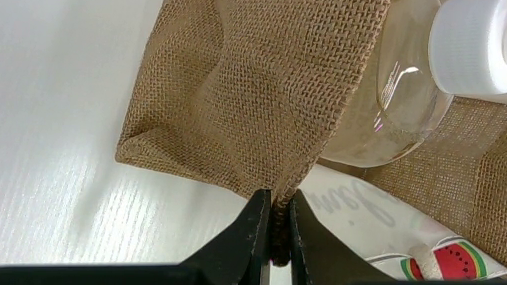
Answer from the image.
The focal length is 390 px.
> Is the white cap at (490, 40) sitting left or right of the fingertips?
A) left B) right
B
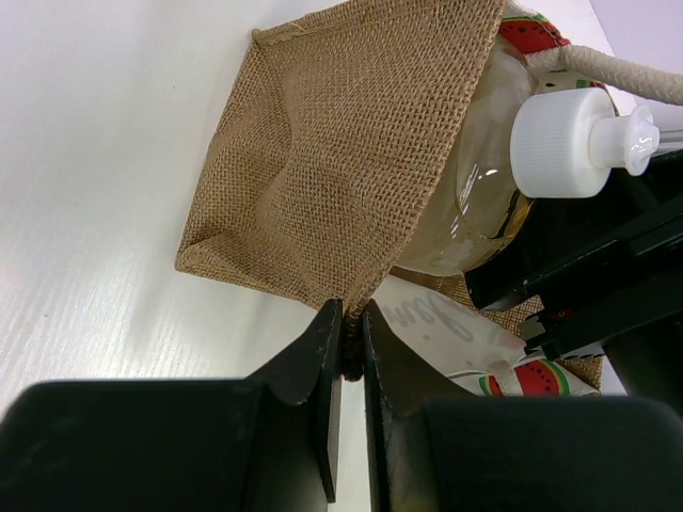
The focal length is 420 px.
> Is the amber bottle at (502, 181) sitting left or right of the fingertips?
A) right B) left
A
